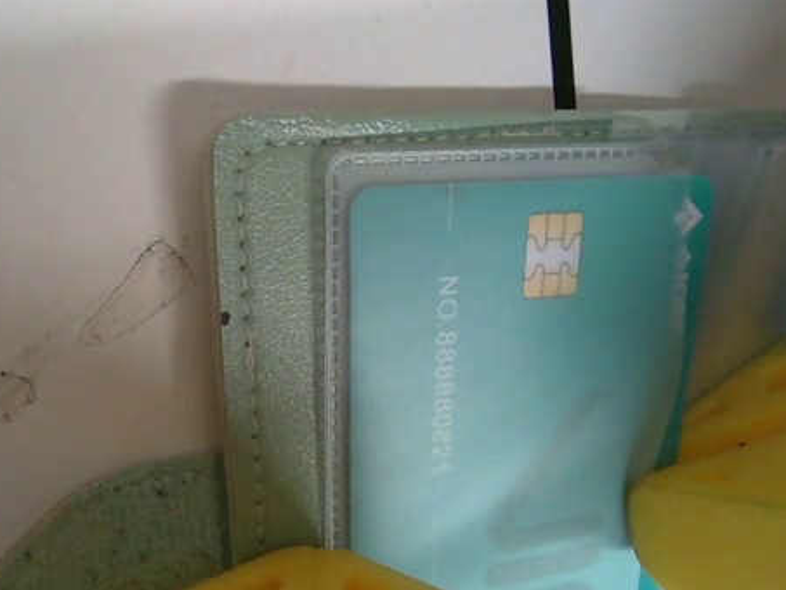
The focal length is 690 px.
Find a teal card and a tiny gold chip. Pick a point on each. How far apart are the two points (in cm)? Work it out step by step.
Teal card: at (498, 432), depth ~ 9.3 cm
Tiny gold chip: at (552, 254), depth ~ 8.9 cm
Difference in the image plane ~ 2.5 cm
Depth difference = 9.3 - 8.9 = 0.4 cm
Straight-line distance = sqrt(difference in the image plane**2 + depth difference**2) = sqrt(2.5**2 + 0.4**2) = 2.5 cm
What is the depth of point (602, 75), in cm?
10.0
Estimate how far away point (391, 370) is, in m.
0.086
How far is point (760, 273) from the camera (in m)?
0.112
